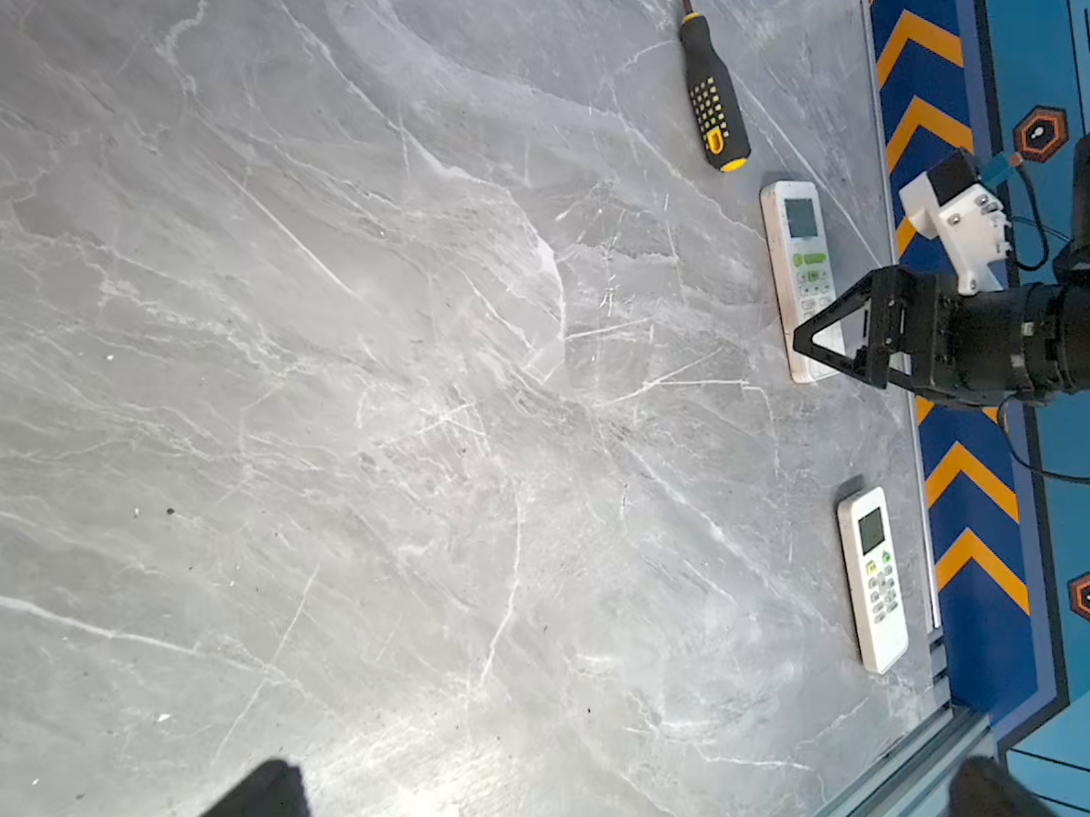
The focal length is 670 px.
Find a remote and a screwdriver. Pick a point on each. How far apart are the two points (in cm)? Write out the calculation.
Remote: at (863, 511), depth ≈ 53.0 cm
Screwdriver: at (709, 84), depth ≈ 43.7 cm
Difference in the image plane ≈ 30.4 cm
Depth difference = 53.0 - 43.7 = 9.3 cm
Straight-line distance = √(difference in the image plane² + depth difference²) = √(30.4² + 9.3²) = 31.8 cm
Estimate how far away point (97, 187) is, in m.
0.242
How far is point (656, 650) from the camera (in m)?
0.399
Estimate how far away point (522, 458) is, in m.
0.348
